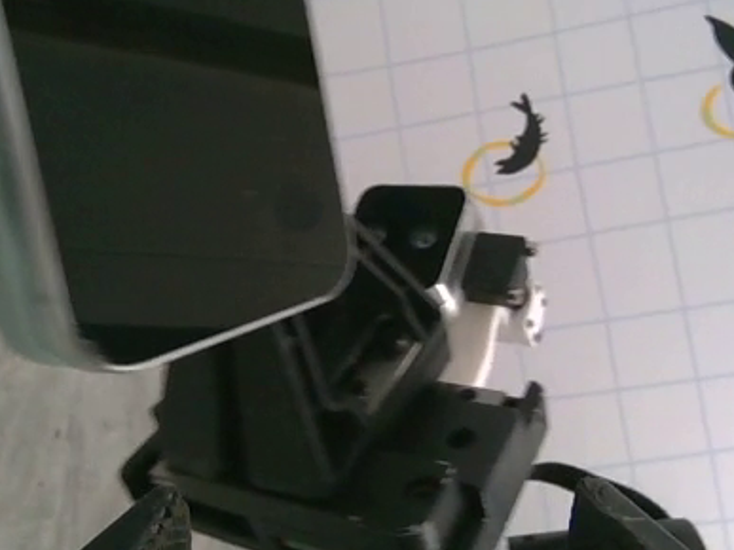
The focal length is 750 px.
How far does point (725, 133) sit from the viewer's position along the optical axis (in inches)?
27.92

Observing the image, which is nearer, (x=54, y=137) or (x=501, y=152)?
(x=54, y=137)

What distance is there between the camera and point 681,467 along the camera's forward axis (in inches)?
26.48

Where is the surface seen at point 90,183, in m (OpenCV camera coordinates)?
(-0.042, -0.014, 0.113)

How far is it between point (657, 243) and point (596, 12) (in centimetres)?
24.3

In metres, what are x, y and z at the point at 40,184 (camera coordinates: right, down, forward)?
(-0.047, -0.013, 0.106)

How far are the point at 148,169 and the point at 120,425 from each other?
41.2cm

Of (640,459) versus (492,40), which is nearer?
(640,459)

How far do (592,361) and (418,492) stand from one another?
57.8cm

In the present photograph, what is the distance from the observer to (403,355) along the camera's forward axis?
184mm

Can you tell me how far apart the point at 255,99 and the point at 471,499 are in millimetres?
95

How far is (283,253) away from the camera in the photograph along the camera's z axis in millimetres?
146

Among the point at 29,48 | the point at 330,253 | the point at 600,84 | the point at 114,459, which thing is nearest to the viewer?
the point at 29,48

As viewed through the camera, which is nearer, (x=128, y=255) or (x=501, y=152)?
(x=128, y=255)

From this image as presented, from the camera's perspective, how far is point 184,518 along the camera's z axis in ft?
0.30

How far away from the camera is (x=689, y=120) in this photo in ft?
2.35

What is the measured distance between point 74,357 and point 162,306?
0.02m

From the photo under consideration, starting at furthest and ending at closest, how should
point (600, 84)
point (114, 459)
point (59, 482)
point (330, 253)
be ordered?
point (600, 84) → point (114, 459) → point (59, 482) → point (330, 253)

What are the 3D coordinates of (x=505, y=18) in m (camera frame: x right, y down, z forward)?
(0.142, -0.264, 0.758)

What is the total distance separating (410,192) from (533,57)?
0.55 meters

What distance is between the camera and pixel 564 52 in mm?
744

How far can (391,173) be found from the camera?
75.2cm

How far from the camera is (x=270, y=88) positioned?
14.6 cm
